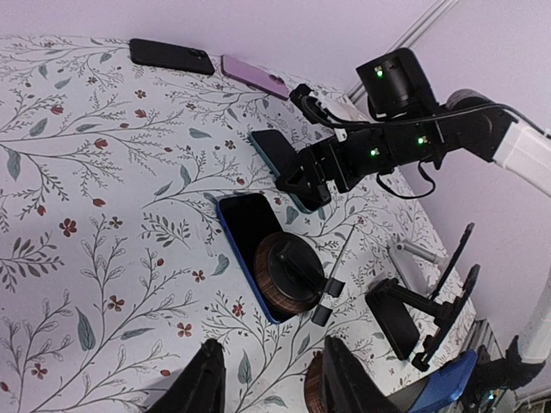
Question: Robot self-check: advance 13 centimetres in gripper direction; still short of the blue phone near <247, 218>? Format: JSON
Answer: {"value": true}

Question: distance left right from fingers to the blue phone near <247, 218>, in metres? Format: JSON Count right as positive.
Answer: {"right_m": -0.029}

